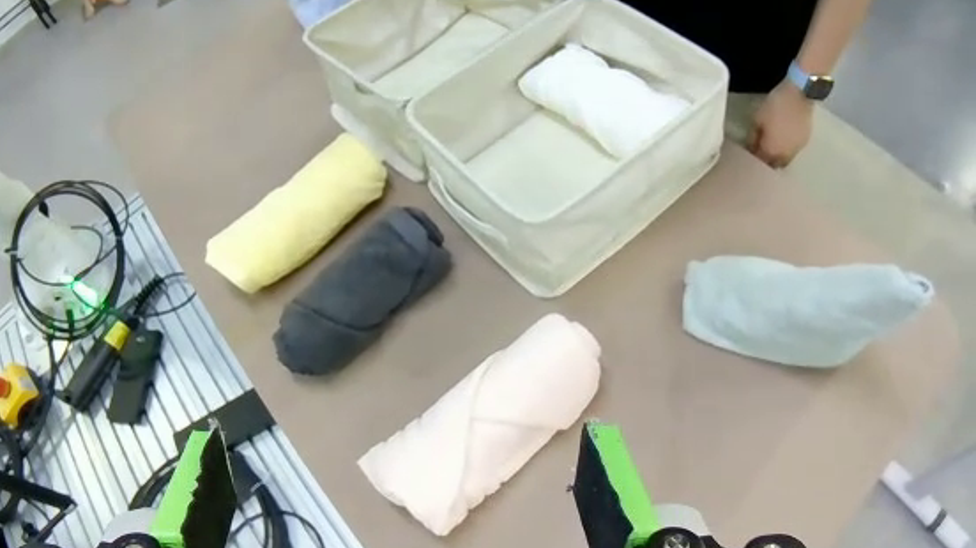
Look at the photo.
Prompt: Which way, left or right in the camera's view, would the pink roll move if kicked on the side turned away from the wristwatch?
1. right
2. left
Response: 1. right

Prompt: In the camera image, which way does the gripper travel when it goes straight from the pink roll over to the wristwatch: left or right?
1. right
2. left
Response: 1. right

